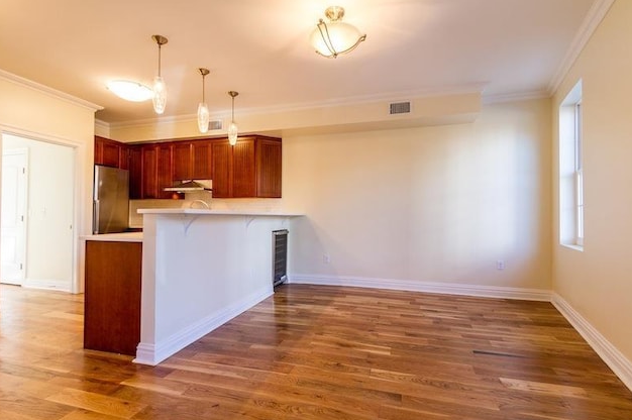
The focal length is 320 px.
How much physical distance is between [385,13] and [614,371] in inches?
119

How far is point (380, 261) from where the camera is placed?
4.62m

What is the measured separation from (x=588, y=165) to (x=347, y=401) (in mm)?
2767

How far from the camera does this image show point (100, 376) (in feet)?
6.85

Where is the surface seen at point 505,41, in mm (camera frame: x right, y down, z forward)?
(1707, -1516, 2866)

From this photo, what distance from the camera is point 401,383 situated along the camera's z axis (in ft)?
6.65

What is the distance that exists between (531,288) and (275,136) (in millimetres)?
4096

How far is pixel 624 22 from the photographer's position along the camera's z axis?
210 cm

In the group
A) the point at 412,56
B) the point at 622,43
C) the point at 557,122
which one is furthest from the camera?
the point at 557,122

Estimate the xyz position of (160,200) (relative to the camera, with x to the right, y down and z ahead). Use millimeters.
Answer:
(-2757, -168, 5583)

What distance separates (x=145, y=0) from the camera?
2306 mm

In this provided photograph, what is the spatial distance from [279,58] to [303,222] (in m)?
2.48

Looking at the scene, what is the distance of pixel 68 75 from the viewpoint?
11.6ft

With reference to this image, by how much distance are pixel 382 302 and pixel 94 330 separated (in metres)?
2.90

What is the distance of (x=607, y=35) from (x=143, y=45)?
150 inches

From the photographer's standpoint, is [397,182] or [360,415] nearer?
[360,415]

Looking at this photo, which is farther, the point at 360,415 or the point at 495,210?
the point at 495,210

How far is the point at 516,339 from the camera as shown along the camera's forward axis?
108 inches

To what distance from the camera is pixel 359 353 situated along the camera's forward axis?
2.45m

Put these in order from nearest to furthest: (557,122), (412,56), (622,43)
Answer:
1. (622,43)
2. (412,56)
3. (557,122)

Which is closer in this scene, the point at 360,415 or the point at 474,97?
the point at 360,415

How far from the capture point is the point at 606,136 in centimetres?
239

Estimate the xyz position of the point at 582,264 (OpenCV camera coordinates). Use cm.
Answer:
(245, 50, 294)
